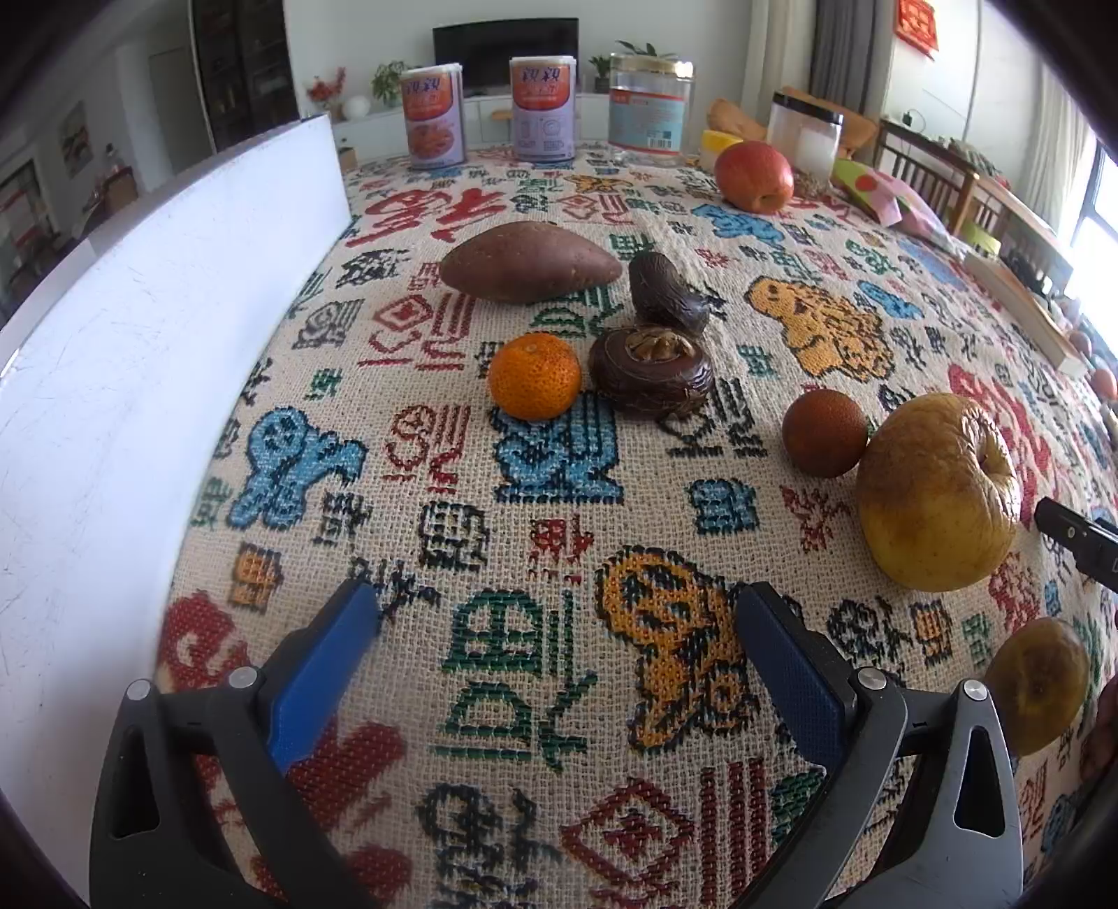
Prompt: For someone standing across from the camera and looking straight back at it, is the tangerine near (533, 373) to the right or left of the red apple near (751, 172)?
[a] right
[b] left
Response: a

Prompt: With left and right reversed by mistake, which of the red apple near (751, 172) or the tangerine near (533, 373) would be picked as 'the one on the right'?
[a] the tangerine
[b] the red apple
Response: a

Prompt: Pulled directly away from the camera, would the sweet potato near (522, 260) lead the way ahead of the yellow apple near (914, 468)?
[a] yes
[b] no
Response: a

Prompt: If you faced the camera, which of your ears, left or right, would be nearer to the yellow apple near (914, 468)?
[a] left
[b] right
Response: a

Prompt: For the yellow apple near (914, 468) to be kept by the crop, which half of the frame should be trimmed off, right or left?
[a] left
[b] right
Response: a

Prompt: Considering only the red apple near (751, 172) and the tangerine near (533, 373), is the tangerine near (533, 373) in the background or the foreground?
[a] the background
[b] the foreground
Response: b

